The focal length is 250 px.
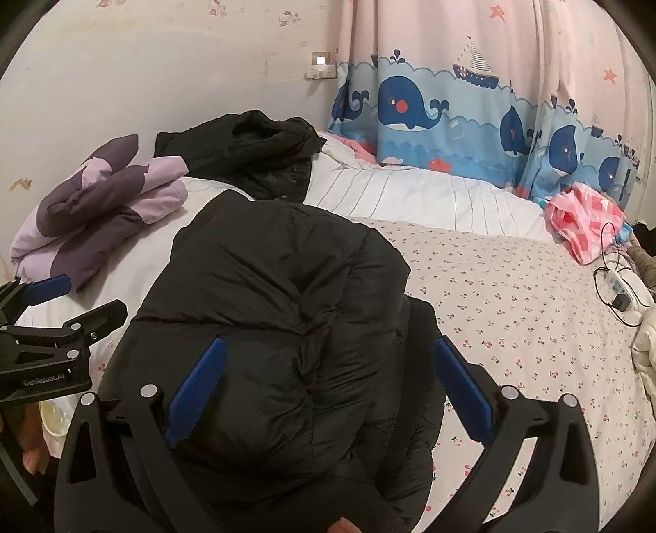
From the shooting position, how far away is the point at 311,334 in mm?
160

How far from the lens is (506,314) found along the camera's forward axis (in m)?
0.360

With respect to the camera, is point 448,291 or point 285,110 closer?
point 448,291

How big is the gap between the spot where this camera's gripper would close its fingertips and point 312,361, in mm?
32

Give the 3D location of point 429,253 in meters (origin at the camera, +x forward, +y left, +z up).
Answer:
(0.526, -0.228, 0.028)

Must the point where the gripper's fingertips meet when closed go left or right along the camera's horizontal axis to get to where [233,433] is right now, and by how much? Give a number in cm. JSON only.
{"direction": "left", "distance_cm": 5.3}

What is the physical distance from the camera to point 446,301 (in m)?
0.404

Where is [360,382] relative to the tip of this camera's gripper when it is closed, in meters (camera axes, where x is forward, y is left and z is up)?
(0.019, -0.021, -0.038)

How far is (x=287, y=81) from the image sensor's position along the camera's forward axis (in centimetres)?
96.3

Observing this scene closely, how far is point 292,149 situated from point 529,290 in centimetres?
70.5

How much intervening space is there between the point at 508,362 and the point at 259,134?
32.41 inches

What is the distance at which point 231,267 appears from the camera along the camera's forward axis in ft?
0.618

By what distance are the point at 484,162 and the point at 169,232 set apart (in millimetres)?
1088

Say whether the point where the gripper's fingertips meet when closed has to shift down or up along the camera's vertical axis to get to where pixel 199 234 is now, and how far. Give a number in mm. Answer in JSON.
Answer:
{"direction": "up", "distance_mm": 67}

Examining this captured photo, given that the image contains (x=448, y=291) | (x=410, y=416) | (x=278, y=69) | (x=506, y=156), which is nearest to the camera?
(x=410, y=416)

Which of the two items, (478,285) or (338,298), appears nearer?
(338,298)

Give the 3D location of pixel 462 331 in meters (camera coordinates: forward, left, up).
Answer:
(0.350, -0.217, -0.104)

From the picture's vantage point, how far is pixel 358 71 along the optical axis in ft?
2.553

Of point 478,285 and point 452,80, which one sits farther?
point 452,80

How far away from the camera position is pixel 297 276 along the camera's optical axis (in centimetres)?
18.1

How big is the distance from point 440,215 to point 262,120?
0.606m

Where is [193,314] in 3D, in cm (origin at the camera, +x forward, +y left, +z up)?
(17.3, 10.3, -3.8)

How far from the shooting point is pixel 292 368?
146mm

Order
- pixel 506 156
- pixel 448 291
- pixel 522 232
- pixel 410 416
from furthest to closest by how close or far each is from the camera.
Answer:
pixel 506 156 → pixel 522 232 → pixel 448 291 → pixel 410 416

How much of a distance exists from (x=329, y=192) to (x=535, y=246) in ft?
2.113

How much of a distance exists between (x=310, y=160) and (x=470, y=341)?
2.260 feet

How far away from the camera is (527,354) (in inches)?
11.22
